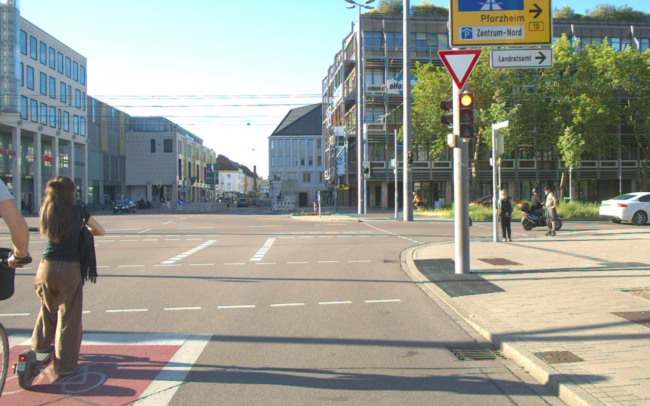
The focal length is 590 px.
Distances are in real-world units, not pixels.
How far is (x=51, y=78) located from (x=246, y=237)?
64571 mm

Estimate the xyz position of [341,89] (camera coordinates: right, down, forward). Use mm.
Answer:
(1839, -12241, 67074)

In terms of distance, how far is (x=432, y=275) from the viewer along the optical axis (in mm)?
11038

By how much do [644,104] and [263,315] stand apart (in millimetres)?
67435

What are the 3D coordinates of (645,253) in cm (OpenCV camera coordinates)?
(738, 111, 1353)

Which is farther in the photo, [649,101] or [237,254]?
[649,101]

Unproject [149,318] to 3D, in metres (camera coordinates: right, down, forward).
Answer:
(-2.12, 1.34, 7.27)

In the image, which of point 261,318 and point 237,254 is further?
point 237,254

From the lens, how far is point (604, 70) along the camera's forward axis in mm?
60657

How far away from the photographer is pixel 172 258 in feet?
45.5

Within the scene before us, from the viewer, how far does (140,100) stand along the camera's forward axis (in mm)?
33481

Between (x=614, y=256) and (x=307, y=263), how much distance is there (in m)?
6.87

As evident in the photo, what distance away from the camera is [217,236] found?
2111 cm

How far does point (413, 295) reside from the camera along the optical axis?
8895 millimetres

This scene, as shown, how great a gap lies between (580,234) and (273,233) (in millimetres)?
10913

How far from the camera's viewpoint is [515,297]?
27.8 feet

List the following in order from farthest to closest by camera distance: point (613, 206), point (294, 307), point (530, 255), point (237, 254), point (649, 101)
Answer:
1. point (649, 101)
2. point (613, 206)
3. point (237, 254)
4. point (530, 255)
5. point (294, 307)

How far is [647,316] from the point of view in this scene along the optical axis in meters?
6.87

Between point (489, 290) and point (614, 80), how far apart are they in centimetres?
5417

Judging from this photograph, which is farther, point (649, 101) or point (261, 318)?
point (649, 101)

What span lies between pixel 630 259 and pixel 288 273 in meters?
7.38

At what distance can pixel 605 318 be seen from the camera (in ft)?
22.7

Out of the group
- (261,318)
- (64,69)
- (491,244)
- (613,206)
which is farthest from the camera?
(64,69)
